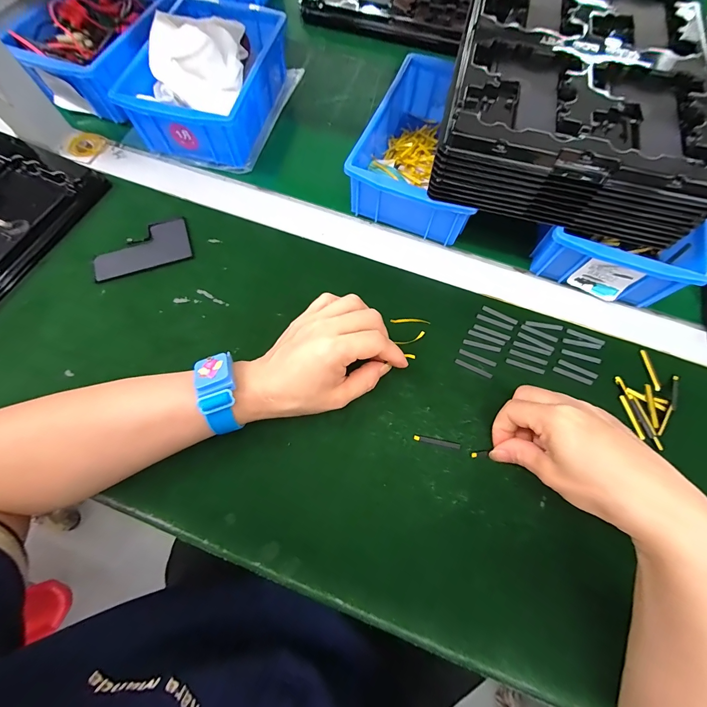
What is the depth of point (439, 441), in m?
0.28
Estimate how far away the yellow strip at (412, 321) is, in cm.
32.1
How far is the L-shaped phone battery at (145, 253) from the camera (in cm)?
33.7
